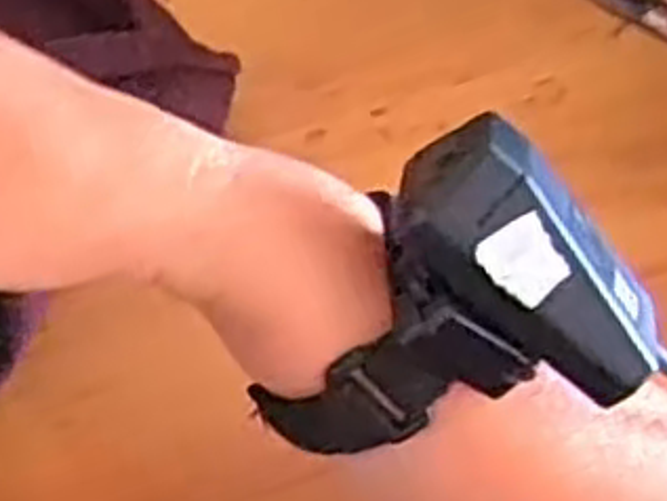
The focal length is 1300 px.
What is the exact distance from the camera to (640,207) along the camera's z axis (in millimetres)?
488

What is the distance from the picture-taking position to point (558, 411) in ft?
1.041

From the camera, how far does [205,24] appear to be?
1.681 ft

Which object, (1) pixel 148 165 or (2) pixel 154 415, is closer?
(1) pixel 148 165

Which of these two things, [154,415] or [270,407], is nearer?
[270,407]

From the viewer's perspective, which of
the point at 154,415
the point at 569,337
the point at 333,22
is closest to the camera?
the point at 569,337

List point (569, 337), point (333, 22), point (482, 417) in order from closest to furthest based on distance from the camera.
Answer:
point (569, 337) < point (482, 417) < point (333, 22)

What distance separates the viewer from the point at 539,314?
29.2cm

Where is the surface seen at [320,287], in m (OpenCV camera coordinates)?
(-0.003, 0.009, 0.306)

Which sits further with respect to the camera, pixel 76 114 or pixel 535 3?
pixel 535 3

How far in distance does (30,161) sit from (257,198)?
0.177ft

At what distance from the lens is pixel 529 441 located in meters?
0.321

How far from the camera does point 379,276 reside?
1.011 feet

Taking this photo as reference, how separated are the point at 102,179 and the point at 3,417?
138 mm

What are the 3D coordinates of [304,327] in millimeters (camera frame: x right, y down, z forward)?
(-7, 18, 308)

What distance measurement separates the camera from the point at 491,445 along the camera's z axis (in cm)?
32.6

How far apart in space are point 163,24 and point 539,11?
0.495 feet

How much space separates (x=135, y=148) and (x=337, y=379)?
0.073 meters

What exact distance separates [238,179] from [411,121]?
19.2cm

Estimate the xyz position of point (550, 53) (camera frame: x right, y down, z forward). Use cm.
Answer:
(8.1, -7.4, 50.9)

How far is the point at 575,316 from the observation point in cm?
29.3

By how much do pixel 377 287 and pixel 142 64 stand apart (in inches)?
7.80

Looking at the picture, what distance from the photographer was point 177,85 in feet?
1.540
